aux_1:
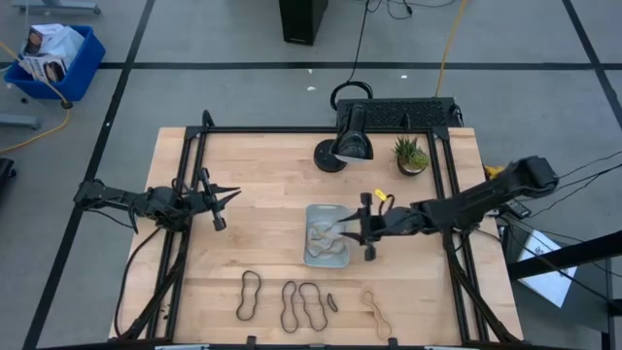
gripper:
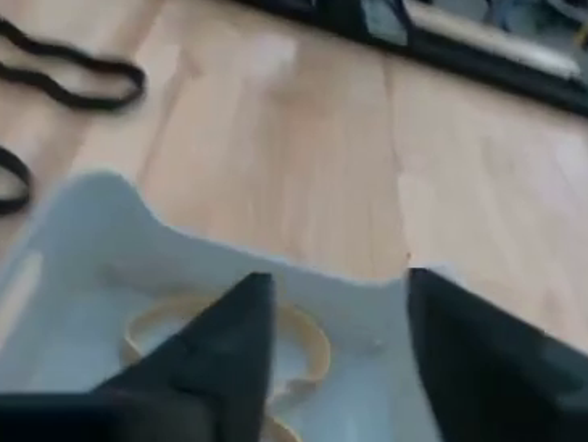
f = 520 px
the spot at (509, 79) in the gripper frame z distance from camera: 59 cm
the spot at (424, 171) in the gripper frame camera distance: 44 cm
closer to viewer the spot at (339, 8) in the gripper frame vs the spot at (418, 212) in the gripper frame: the spot at (418, 212) in the gripper frame
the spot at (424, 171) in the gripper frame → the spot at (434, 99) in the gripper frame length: 13 cm
